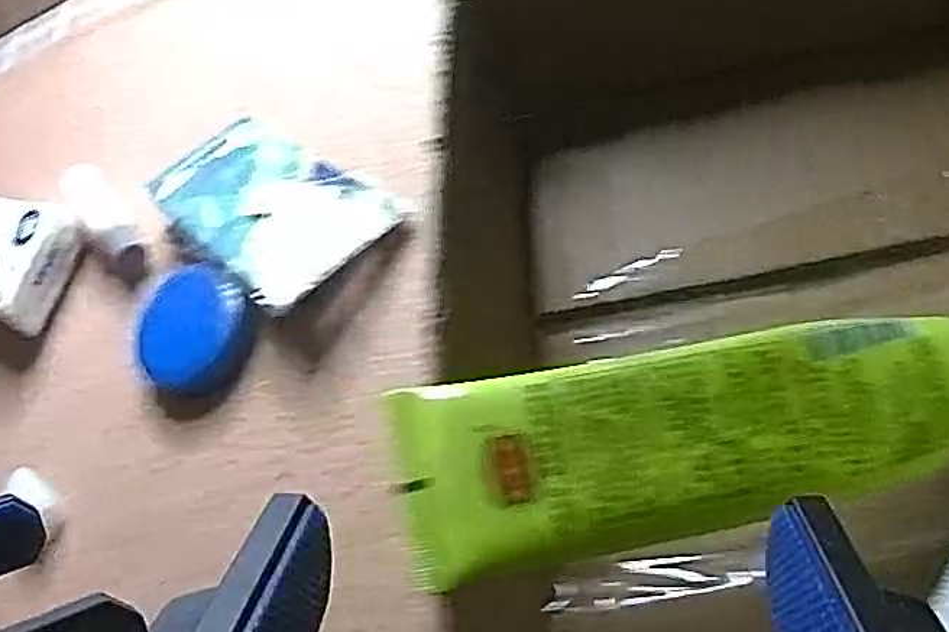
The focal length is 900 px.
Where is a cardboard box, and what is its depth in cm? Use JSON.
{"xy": [760, 110], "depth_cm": 27.9}
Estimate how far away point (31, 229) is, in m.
0.346
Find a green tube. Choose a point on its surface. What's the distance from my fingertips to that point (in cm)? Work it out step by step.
Where the fingertips would meet: at (548, 521), depth: about 12.9 cm
Green tube: at (664, 443), depth: about 18.5 cm
Ahead = object depth - fingertip depth = 18.5 - 12.9 = 5.6 cm
Right of the fingertips: about 2.5 cm
Down from the fingertips: about -0.1 cm
Straight-line distance = sqrt(ahead^2 + right^2 + down^2) = sqrt(5.6^2 + 2.5^2 + (-0.1)^2) = 6.1 cm
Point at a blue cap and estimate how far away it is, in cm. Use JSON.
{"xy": [197, 326], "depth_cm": 30.7}
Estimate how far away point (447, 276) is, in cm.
21.7
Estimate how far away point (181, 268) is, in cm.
34.3
